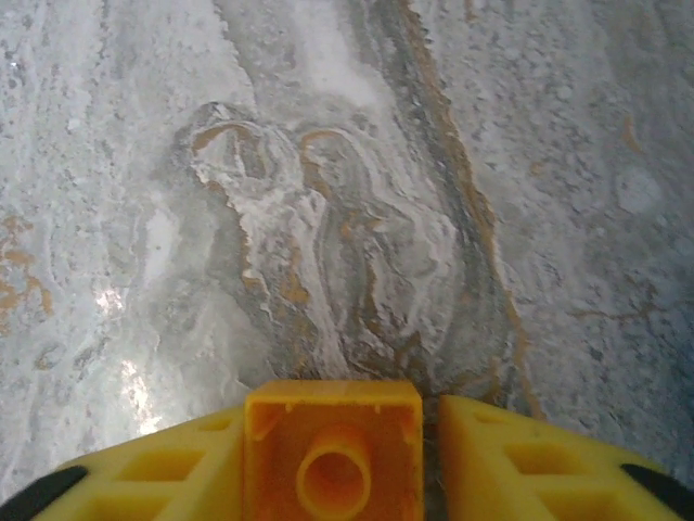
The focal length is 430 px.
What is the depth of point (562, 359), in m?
0.095
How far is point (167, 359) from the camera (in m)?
0.100
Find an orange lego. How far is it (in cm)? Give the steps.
Position in the image: (333, 449)
Edge pixels: (245, 450), (421, 450)
Span in pixels = 421 − 245 = 176 px
Physical span ≈ 3.2 cm
Depth = focal length × physical span / span in pixels = 430 × 3.2 / 176 = 7.8 cm
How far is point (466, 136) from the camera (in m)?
0.103
